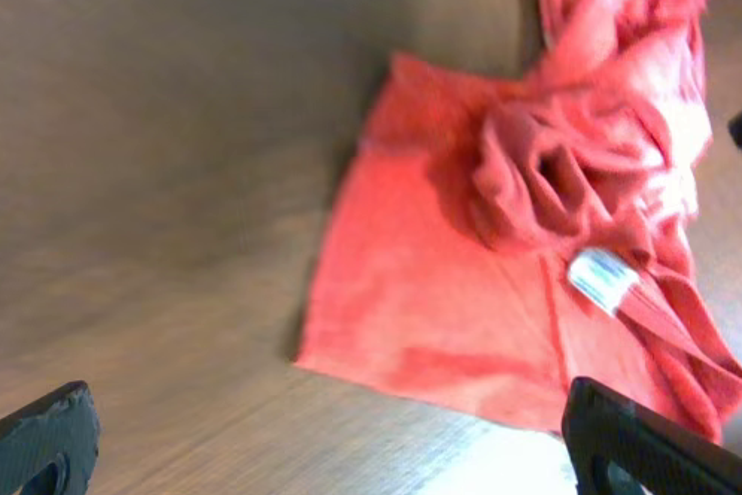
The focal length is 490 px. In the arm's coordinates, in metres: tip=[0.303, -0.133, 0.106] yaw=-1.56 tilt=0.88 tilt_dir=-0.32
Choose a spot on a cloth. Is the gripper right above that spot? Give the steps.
Cloth: at (513, 173)
Going straight down, the gripper lands at: (223, 411)
Error right in the image ≈ 0.155 m
Error up in the image ≈ 0.133 m
Image right, in the arm's axes = (cos(yaw), sin(yaw)) = (cos(-1.56), sin(-1.56)) = (0.011, -1.000)
Image up, in the arm's axes = (-sin(yaw), cos(yaw)) = (1.000, 0.011)
Move = error right · image right + error up · image up = 0.155 · (0.011, -1.000) + 0.133 · (1.000, 0.011) = (0.135, -0.154) m
Goal = tip + move = (0.303, -0.133) + (0.135, -0.154) = (0.438, -0.287) m
Length of the move = √(0.135² + (-0.154)²) = 0.205 m
Lined up (within 0.02 m)? 0.205 ≥ 0.02, so no
